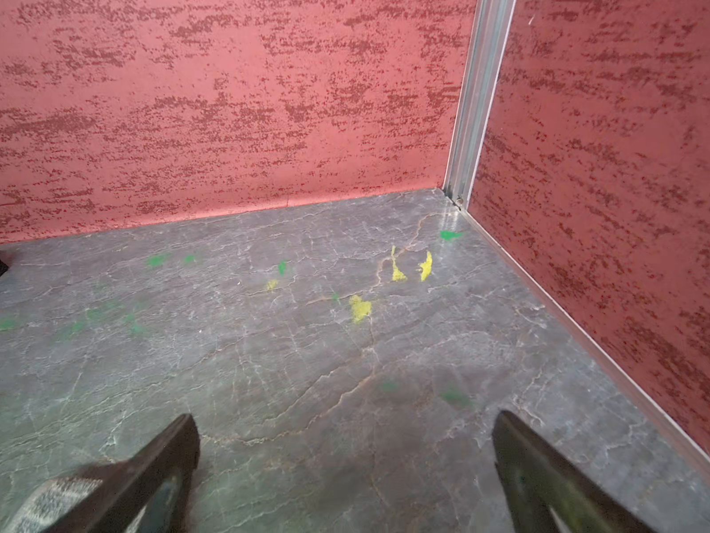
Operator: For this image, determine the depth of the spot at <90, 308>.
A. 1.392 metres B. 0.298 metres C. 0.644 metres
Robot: B
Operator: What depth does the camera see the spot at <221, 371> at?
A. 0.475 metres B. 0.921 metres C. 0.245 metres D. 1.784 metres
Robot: C
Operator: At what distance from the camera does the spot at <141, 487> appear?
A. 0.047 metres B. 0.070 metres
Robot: B
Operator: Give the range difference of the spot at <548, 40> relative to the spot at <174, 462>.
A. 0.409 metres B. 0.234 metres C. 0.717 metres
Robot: B
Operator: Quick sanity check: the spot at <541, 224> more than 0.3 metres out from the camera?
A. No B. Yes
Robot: B
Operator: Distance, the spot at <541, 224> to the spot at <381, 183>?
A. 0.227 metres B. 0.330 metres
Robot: A
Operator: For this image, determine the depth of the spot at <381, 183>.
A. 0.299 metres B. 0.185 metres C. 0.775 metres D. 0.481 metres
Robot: D
